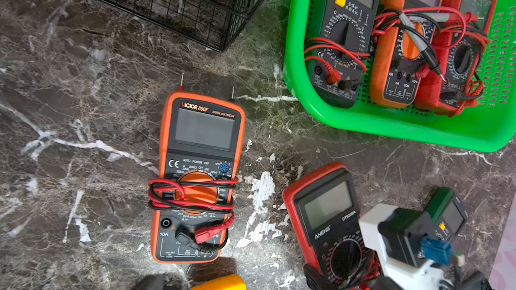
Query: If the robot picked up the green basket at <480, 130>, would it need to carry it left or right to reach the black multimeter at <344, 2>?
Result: left
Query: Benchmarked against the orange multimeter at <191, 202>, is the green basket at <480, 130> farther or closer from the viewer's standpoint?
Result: farther
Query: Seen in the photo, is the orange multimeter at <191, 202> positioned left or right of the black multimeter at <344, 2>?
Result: left
